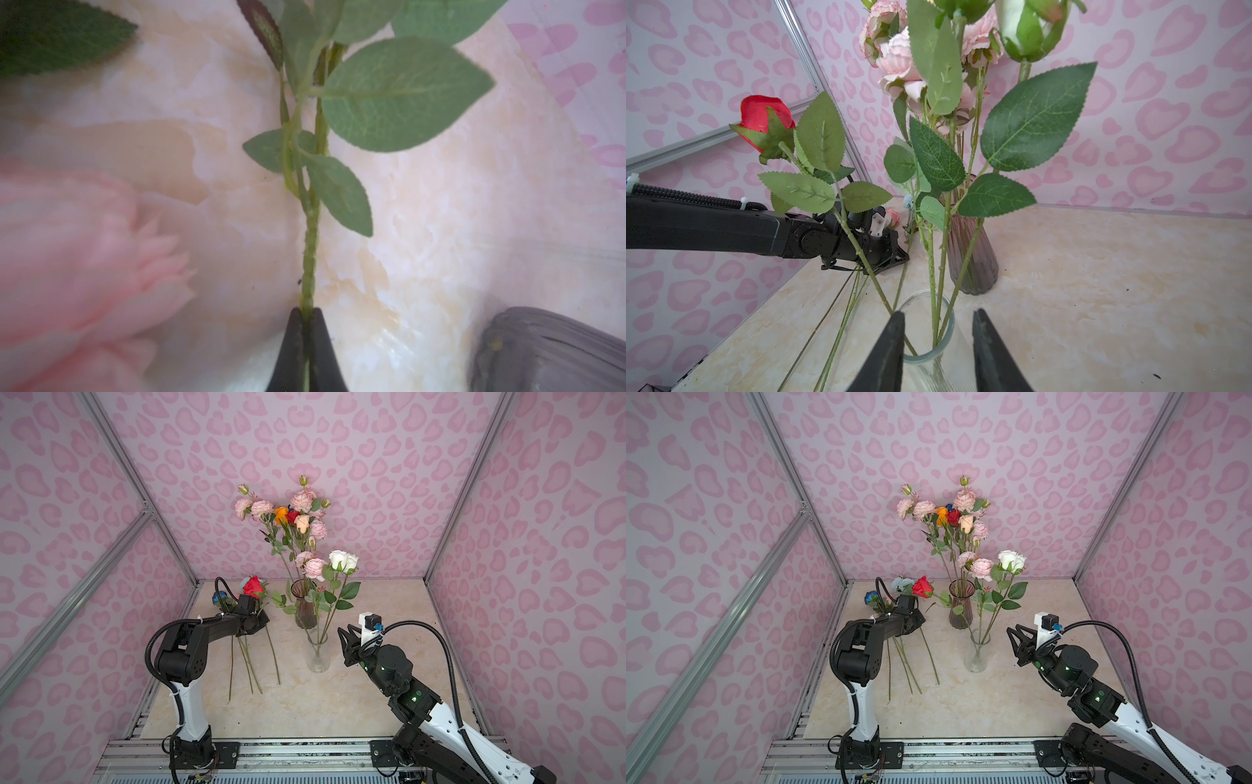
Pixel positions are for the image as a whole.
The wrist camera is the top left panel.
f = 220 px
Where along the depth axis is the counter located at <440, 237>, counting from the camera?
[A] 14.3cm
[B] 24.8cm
A
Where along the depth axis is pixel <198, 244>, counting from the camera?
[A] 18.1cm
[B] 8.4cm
B
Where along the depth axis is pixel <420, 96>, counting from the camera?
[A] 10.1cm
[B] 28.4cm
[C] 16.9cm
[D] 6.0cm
D
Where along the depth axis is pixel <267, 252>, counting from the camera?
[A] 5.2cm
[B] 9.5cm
B
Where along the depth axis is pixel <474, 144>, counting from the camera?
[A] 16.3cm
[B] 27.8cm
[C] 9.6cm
A
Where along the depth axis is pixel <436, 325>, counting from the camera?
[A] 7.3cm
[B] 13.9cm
B
